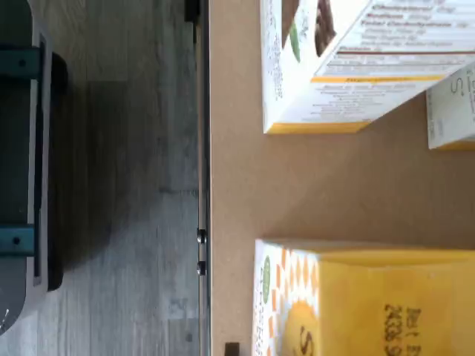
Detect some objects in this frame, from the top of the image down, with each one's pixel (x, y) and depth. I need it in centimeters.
- white and yellow box: [329, 66]; 14.1 cm
- white and yellow box: [450, 104]; 23.2 cm
- yellow box: [341, 300]; 10.8 cm

